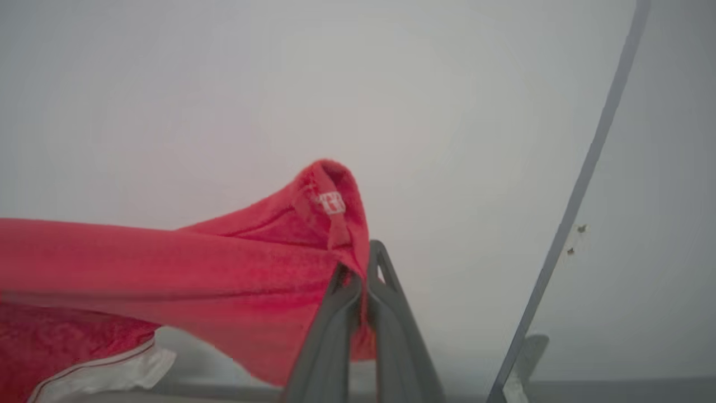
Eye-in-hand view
Seen from the camera, the point at column 229, row 39 lies at a depth of 8.2 inches.
Measured from the camera, the point at column 155, row 199 is 10.3 inches away.
The real-world distance between the point at column 395, row 38 and the point at column 84, row 117 is approximately 10.5 inches.
The point at column 84, row 117 sits 8.9 inches from the camera.
From the lens, the point at column 493, row 173 is about 10.6 inches away.
The estimated depth of the point at column 315, row 62 from the camera is 8.5 inches.
